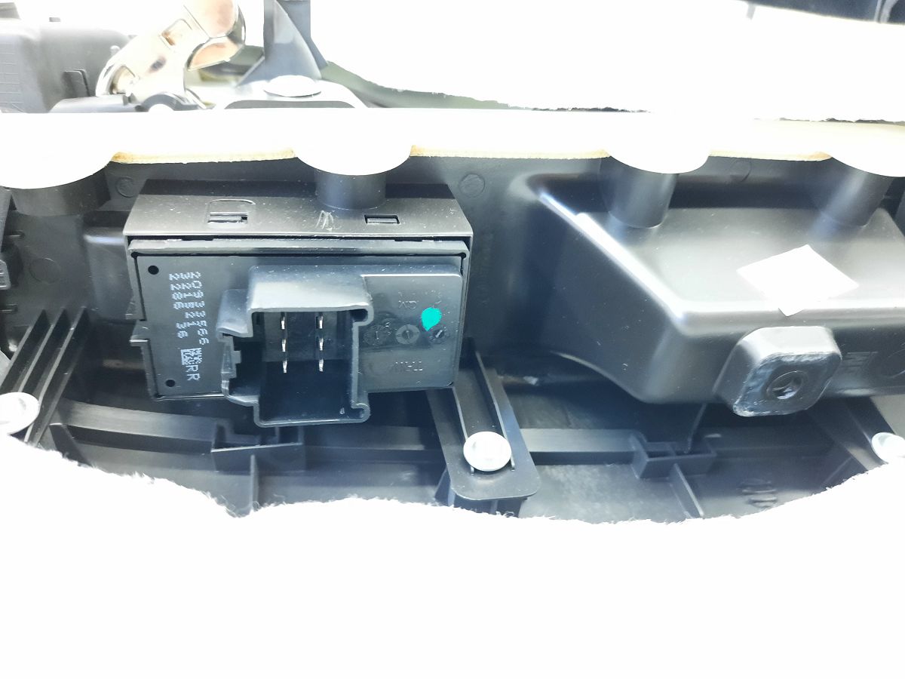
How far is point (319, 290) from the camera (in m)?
0.127
